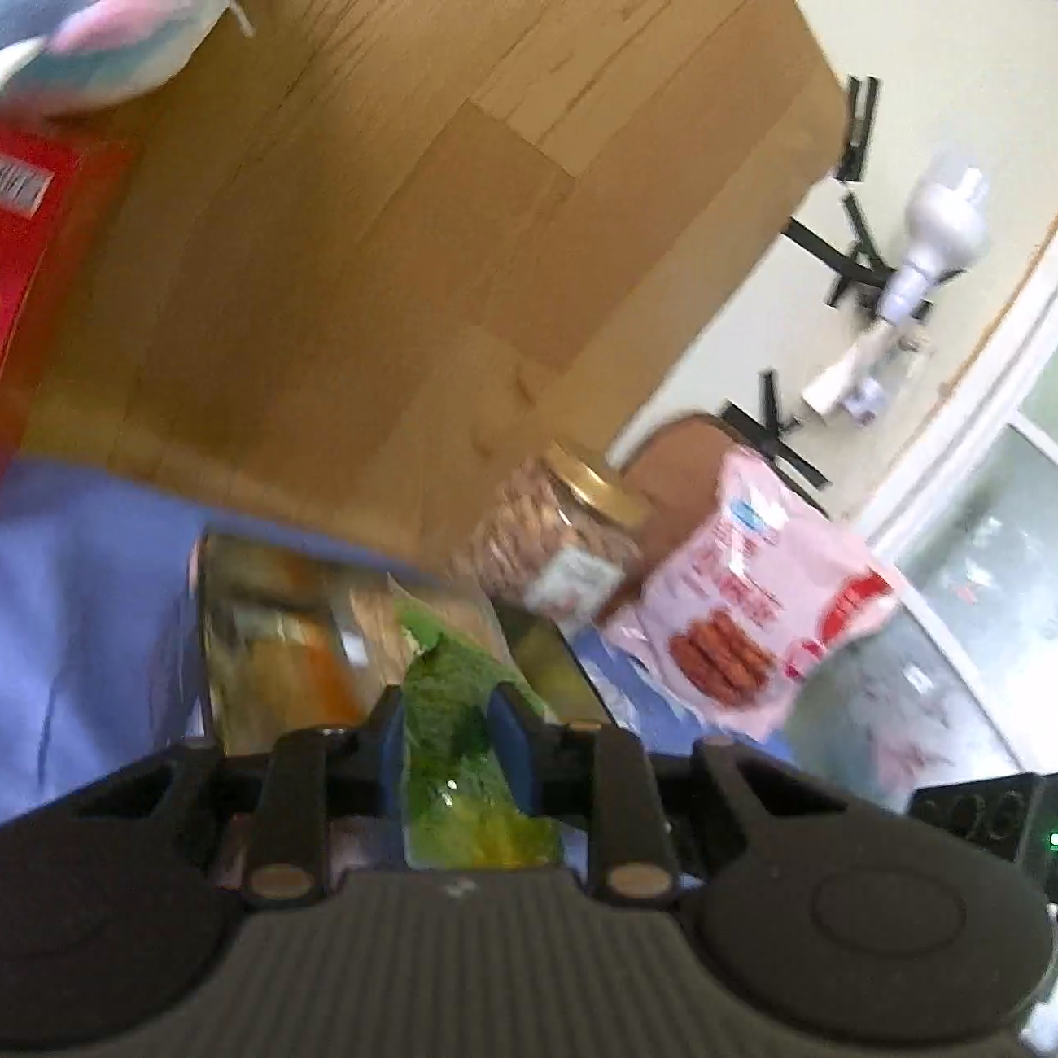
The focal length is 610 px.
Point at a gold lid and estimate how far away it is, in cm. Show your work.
Pixel: (574, 465)
Opposite edges: (550, 446), (641, 524)
Size in the image = √((641 - 550)² + (524 - 446)²) = 120 px
Real size ≈ 8.8 cm
Depth = focal length · real size / size in the image = 610 · 8.8 / 120 = 44.7 cm
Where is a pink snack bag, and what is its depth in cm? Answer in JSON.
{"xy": [768, 589], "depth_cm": 50.1}
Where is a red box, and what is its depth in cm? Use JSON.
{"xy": [13, 218], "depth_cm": 15.7}
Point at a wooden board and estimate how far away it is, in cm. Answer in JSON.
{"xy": [402, 244], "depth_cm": 33.5}
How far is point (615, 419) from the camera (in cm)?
47.8
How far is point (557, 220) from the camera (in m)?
0.343
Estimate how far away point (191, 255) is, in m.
0.301
